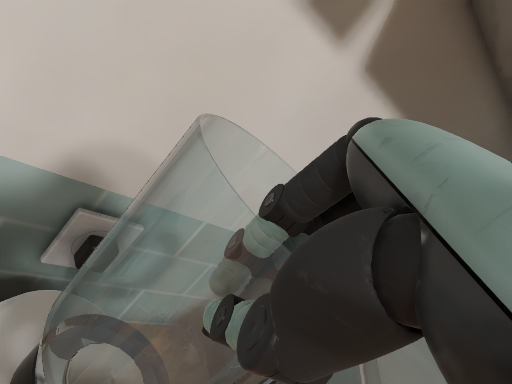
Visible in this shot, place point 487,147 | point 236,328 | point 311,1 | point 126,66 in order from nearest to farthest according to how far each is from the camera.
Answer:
point 236,328
point 126,66
point 311,1
point 487,147

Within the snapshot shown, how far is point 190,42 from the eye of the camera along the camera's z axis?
0.365 m

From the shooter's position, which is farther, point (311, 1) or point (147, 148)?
point (147, 148)

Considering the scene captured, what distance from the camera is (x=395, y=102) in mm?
549

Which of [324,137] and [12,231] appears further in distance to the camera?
[324,137]

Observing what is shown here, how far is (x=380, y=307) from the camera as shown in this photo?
0.075 meters

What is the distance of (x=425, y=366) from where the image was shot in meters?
0.505

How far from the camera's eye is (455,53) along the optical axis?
53.5 centimetres

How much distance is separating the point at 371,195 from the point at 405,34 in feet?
1.467

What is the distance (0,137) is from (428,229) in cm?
37.8

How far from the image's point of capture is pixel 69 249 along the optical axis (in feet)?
1.482

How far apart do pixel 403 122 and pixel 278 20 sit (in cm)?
31.8

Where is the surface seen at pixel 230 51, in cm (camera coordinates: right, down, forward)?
(-2.5, -13.6, 38.9)

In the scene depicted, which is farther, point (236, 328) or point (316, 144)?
point (316, 144)

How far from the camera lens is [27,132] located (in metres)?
0.355

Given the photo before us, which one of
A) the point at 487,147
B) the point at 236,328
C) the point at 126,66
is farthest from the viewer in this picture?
the point at 487,147

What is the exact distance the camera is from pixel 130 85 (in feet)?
1.206

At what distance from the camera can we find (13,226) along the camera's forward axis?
1.359 feet

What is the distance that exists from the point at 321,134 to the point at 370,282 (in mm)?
466

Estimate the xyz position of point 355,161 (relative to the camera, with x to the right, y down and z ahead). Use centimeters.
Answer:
(2.6, -0.8, 10.6)

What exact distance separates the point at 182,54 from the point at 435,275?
349mm

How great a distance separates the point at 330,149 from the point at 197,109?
0.998 ft

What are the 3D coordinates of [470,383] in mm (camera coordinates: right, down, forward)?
(29, 26, 55)
